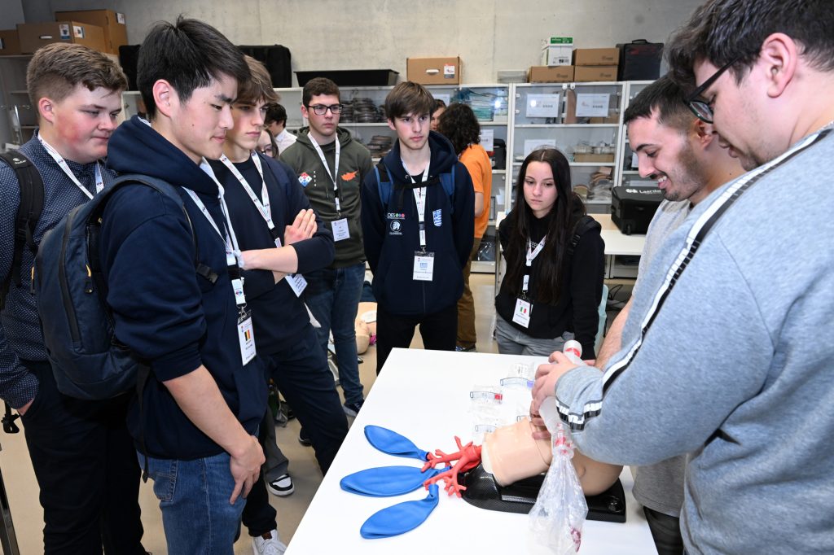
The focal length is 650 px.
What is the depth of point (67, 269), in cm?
125.1
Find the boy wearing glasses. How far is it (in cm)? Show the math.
Location: (339, 212)
Endpoints: (321, 77), (348, 415)
Size in pixels = sqrt((348 - 321)**2 + (415 - 77)**2) = 339 px
Real size ~ 153.8 cm
Distance from the camera = focal length * real size / size in pixels = 650 * 153.8 / 339 = 294.9 cm
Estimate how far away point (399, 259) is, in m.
2.473
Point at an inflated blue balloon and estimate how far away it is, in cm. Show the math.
Location: (387, 481)
Endpoints: (340, 485), (448, 469)
Size in pixels = sqrt((448 - 340)**2 + (485 - 469)**2) = 109 px
Real size ~ 23.3 cm
Distance from the camera = focal length * real size / size in pixels = 650 * 23.3 / 109 = 138.9 cm
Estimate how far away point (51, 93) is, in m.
1.632
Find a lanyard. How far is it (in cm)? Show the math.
Location: (227, 222)
Endpoints: (200, 162), (238, 267)
Size in pixels = sqrt((238 - 200)**2 + (267 - 162)**2) = 112 px
Real size ~ 25.0 cm
Distance from the camera = focal length * real size / size in pixels = 650 * 25.0 / 112 = 145.1 cm
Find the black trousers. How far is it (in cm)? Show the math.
Location: (83, 471)
Endpoints: (46, 362), (108, 554)
Size in pixels = sqrt((108 - 46)**2 + (554 - 362)**2) = 202 px
Real size ~ 51.1 cm
Distance from the camera = focal length * real size / size in pixels = 650 * 51.1 / 202 = 164.4 cm
